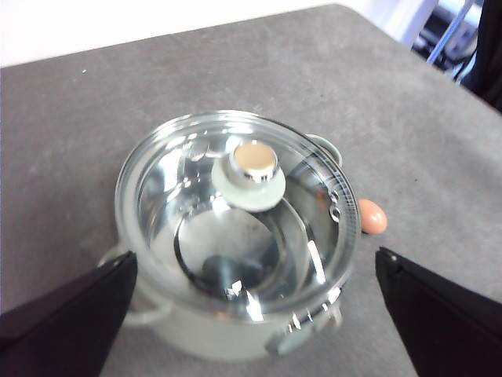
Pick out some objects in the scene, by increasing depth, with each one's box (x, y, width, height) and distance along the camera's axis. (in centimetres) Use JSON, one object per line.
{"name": "pot with glass lid", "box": [104, 111, 256, 250], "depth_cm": 45.1}
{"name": "brown egg", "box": [358, 199, 29, 35], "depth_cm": 51.0}

